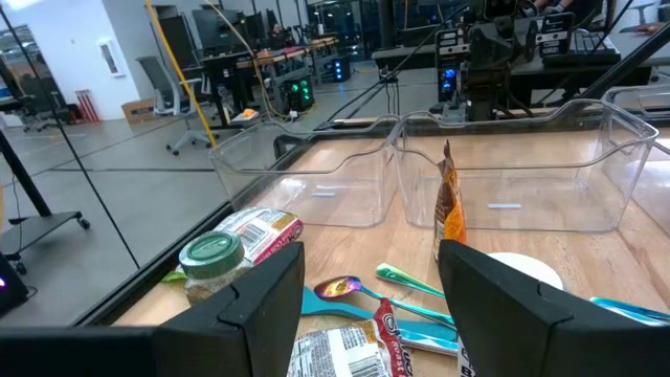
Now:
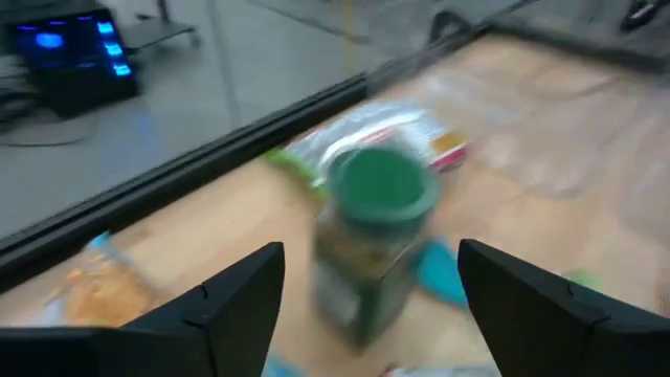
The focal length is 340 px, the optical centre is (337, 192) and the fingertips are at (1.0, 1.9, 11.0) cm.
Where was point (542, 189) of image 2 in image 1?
[363, 226]
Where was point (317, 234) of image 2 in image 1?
[190, 295]
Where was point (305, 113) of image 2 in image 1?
[187, 239]
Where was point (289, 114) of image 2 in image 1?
[175, 245]
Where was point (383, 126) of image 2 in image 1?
[238, 225]
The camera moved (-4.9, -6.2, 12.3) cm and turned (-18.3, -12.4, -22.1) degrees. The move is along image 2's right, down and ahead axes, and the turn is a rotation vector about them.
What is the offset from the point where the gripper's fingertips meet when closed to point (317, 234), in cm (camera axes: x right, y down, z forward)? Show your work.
In image 1: (190, 295)
Lens distortion: small
Corrected for the turn = (190, 295) rotated by (18.3, 12.4, 22.1) degrees = (267, 139)
Parallax in y = 139 - 234 = -95 px
Pixels from centre = 139 - 192 = -53 px
Depth = (focal length * move down - pixels from centre * move ahead) / parallax = (340 * (-6.2) - (-53) * 12.3) / (-95) = (-2108 - (-651.9)) / (-95) = -1456.1 / (-95) = 15.3 cm
Right of the camera = (x - centre x) * depth / focal length = (317 - 337) * 15.3 / 340 = -0.9 cm
Down from the camera = (y - centre y) * depth / focal length = (234 - 192) * 15.3 / 340 = 1.9 cm
From the fingertips = (right, down, depth) - fingertips = (-0.9, 1.9, 15.3) - (1.0, 1.9, 11.0) = (-1.9, 0.0, 4.3) cm
Would closing now pinch that exact spot? no
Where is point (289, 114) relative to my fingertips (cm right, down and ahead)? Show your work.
In image 1: (175, 245)
Lens distortion: small
Corrected for the turn = (175, 245) rotated by (18.3, 12.4, 22.1) degrees = (267, 89)
Parallax in y = 89 - 114 = -25 px
Pixels from centre = 89 - 192 = -103 px
Depth = (focal length * move down - pixels from centre * move ahead) / parallax = (340 * (-6.2) - (-103) * 12.3) / (-25) = (-2108 - (-1266.9)) / (-25) = -841.1 / (-25) = 33.6 cm
Right of the camera = (x - centre x) * depth / focal length = (289 - 337) * 33.6 / 340 = -4.7 cm
Down from the camera = (y - centre y) * depth / focal length = (114 - 192) * 33.6 / 340 = -7.7 cm
From the fingertips = (right, down, depth) - fingertips = (-4.7, -7.7, 33.6) - (1.0, 1.9, 11.0) = (-5.7, -9.6, 22.6) cm
Would closing now pinch that exact spot? no
